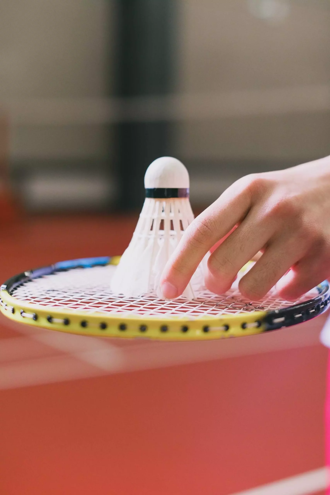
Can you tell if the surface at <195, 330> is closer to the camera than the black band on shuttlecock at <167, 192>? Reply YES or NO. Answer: YES
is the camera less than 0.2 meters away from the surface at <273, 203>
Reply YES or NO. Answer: NO
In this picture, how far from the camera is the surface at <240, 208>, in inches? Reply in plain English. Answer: The surface at <240, 208> lies at roughly 17.1 inches from the camera.
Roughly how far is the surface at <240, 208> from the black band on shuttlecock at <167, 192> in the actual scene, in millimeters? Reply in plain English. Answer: As the crow flies, the surface at <240, 208> to the black band on shuttlecock at <167, 192> is 70 millimeters.
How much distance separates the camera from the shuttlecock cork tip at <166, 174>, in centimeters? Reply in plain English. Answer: Along the camera's viewing axis, the shuttlecock cork tip at <166, 174> is 48.4 centimeters out.
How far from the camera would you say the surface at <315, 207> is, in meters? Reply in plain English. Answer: From the viewpoint of this photo, the surface at <315, 207> is 0.435 meters away.
